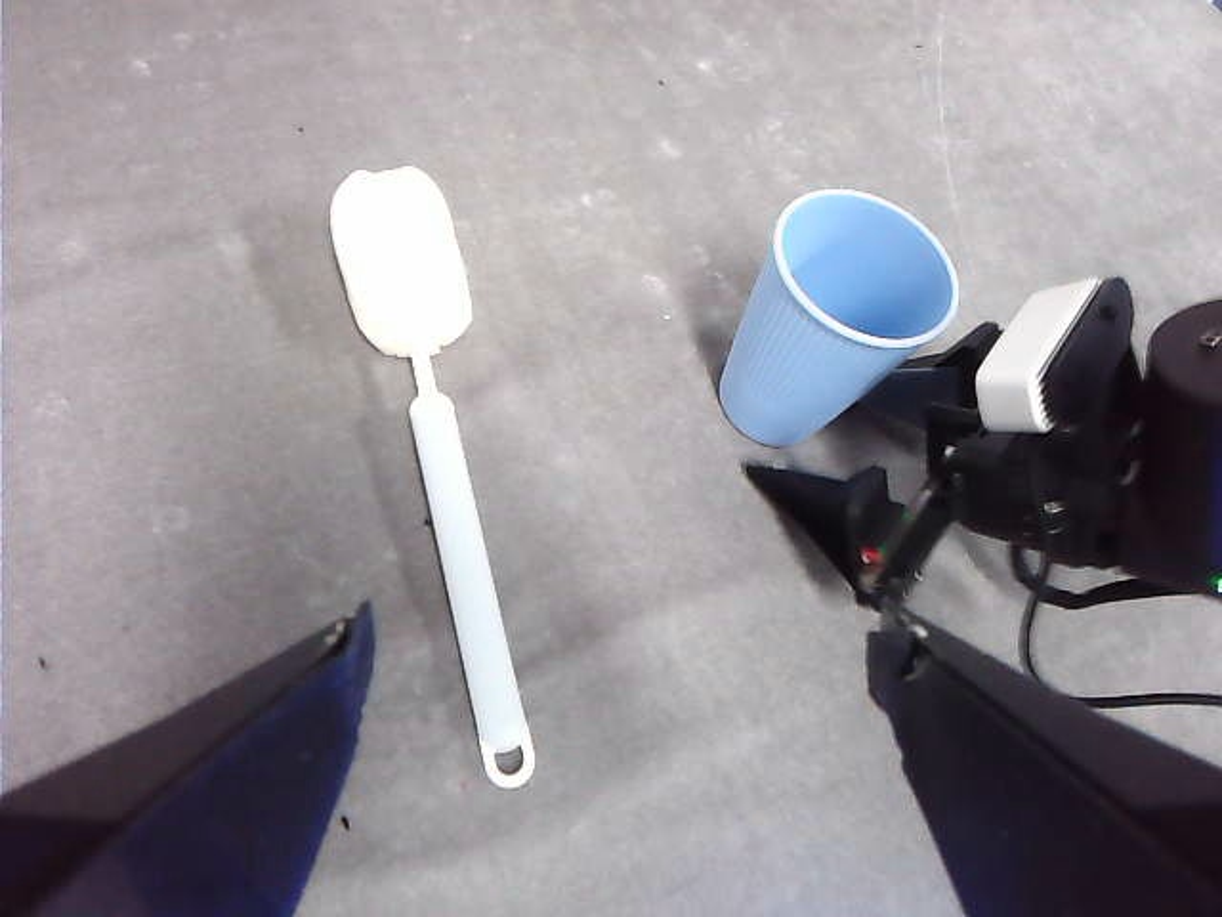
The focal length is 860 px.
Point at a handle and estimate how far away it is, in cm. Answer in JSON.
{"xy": [503, 730], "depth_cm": 33.2}
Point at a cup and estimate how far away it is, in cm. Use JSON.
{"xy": [854, 291], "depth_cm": 41.8}
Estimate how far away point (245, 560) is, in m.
0.351
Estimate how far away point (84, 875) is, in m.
0.071
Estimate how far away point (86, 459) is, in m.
0.356
